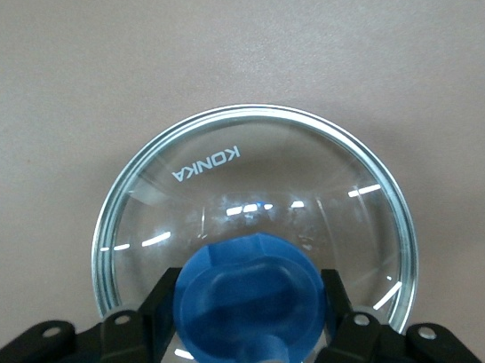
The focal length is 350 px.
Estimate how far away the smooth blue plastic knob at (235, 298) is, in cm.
13.7
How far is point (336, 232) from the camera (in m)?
0.200
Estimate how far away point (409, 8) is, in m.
0.190
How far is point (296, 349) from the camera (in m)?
0.133
